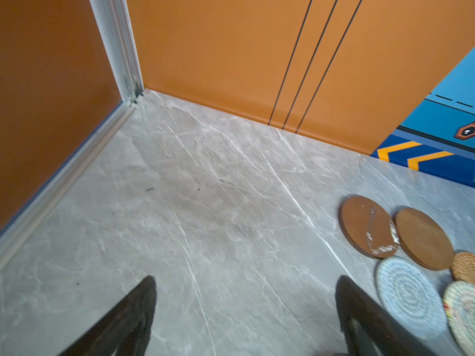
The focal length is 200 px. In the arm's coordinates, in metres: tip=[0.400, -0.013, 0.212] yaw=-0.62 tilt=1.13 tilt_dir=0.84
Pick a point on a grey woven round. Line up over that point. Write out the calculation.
Grey woven round: pixel (412, 300)
Where the gripper would land: (209, 320)
Offset right in the image ≈ 0.309 m
Offset up in the image ≈ 0.025 m
Image right, in the arm's axes = (cos(yaw), sin(yaw)) = (cos(-0.62), sin(-0.62)) = (0.814, -0.581)
Image up, in the arm's axes = (-sin(yaw), cos(yaw)) = (0.581, 0.814)
Move = offset right × image right + offset up × image up = 0.309 × (0.814, -0.581) + 0.025 × (0.581, 0.814) = (0.266, -0.159) m
New position = tip + move = (0.400, -0.013) + (0.266, -0.159) = (0.666, -0.172) m
Distance to move = √(0.266² + (-0.159)²) = 0.310 m
Already lined up (within 0.02 m)? 0.310 ≥ 0.02, so no
